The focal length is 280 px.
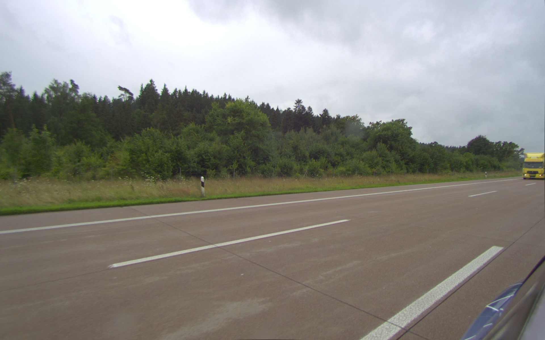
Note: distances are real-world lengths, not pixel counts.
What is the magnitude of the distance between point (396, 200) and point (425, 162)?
56.8 metres

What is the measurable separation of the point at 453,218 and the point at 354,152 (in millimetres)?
43861

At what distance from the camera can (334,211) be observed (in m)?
9.54

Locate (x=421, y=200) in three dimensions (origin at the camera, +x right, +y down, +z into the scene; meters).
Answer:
(6.95, 1.48, 12.83)

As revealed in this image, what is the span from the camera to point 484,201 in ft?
41.7

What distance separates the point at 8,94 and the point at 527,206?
3127 inches

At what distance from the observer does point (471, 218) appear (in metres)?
8.47

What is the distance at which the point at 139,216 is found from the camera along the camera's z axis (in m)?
8.27

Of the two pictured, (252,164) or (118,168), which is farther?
(252,164)

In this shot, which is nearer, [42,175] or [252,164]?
[42,175]

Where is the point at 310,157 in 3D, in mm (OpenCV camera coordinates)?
(6724, -1458, 45543)

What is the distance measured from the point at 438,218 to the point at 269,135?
3248 cm

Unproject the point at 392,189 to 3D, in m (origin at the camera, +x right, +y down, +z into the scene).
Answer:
(8.49, 1.48, 19.30)

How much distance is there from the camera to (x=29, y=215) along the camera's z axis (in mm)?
8499

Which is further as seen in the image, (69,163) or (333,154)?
(333,154)

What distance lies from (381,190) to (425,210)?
8.73 m

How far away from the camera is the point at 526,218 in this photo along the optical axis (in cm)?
833

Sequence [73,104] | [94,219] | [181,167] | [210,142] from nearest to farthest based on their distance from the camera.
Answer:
[94,219], [181,167], [210,142], [73,104]

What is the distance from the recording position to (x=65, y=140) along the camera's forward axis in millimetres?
62140

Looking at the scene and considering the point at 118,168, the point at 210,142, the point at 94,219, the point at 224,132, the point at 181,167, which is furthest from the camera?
the point at 224,132

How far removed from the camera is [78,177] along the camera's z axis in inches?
834

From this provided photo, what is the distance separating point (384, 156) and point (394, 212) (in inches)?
1852

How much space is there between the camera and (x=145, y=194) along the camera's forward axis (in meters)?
14.9
